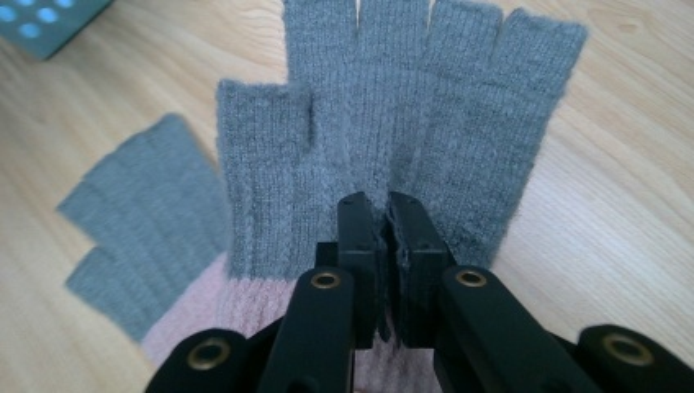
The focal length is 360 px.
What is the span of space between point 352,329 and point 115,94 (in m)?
0.259

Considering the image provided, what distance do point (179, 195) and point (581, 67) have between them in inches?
9.86

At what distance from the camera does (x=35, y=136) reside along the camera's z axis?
0.242m

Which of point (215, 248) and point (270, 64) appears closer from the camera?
point (215, 248)

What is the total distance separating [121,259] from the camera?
0.680 feet

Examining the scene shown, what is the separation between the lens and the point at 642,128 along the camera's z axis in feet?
0.647

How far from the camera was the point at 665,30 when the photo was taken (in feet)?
0.682

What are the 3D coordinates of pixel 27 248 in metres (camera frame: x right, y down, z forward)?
(-0.202, 0.033, 0.224)

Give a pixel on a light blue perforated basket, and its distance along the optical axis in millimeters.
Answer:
(40, 25), 240 millimeters

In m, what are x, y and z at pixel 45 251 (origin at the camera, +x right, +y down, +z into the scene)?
(-0.189, 0.035, 0.222)

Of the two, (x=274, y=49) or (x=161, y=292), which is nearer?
(x=161, y=292)

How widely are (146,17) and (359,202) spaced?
0.818 feet

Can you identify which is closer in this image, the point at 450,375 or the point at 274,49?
the point at 450,375

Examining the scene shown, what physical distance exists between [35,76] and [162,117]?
0.366 ft

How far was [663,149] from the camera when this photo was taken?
0.193 metres

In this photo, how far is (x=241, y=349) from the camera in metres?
0.056

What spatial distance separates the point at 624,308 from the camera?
0.179 meters

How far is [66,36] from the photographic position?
0.831 feet
